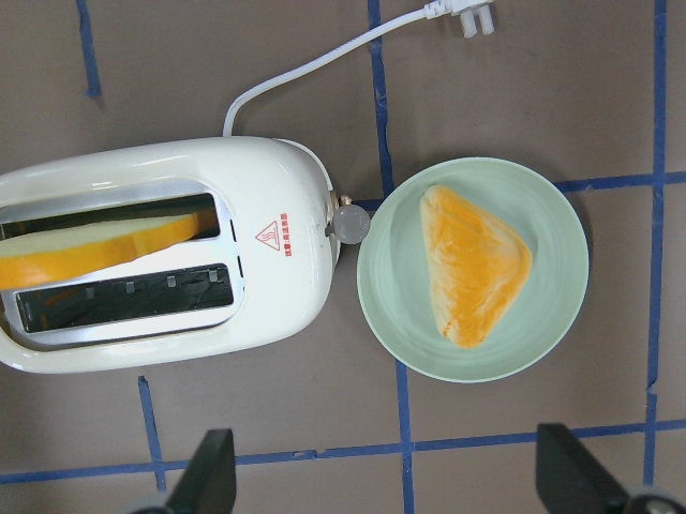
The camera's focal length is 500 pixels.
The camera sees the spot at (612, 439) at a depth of 480 mm.
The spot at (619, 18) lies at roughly 408 mm from the camera.
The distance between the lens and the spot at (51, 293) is 314 mm.
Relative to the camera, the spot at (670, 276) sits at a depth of 448 mm.
